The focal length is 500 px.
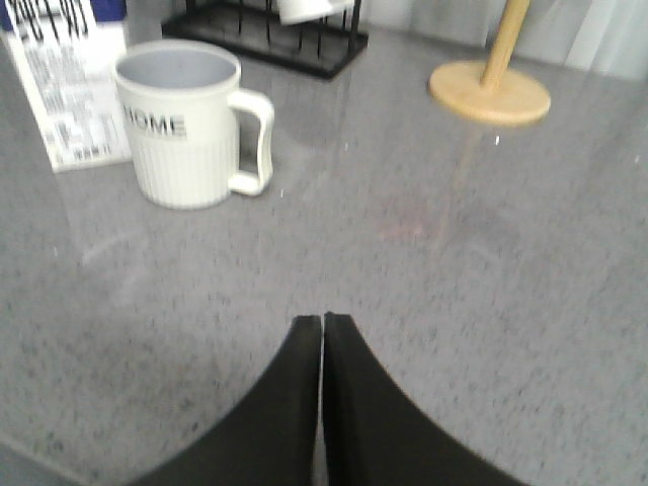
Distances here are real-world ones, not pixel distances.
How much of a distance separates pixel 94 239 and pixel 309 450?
30.4 centimetres

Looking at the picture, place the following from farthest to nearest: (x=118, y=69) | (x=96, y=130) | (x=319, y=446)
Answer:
(x=96, y=130)
(x=118, y=69)
(x=319, y=446)

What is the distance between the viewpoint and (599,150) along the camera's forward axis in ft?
1.620

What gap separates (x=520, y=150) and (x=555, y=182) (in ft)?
0.172

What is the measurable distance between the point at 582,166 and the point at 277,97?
30.1cm

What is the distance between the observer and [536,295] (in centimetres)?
33.7

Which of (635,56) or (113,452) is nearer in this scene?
(113,452)

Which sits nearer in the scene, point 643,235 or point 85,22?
point 85,22

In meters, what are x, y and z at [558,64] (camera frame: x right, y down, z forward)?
(0.306, -0.215, 0.647)

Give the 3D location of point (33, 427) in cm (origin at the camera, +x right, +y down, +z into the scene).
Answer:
(-13.7, 9.4, 24.0)

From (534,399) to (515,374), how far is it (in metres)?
0.016

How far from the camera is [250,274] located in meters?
0.325

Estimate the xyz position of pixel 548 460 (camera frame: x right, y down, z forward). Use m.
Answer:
(0.113, 0.114, 0.250)

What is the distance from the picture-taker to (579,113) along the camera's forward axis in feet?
1.797

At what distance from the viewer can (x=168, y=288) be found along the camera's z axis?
0.310 meters

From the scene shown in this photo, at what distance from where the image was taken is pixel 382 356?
28.6 centimetres

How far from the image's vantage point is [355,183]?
413 millimetres

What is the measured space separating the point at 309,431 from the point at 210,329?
0.225 metres

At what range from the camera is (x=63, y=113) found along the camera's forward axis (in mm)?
367

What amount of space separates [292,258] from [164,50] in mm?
176

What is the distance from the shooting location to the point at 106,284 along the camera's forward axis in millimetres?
309

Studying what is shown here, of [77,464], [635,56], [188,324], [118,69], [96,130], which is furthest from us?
[635,56]

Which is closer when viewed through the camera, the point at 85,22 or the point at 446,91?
the point at 85,22
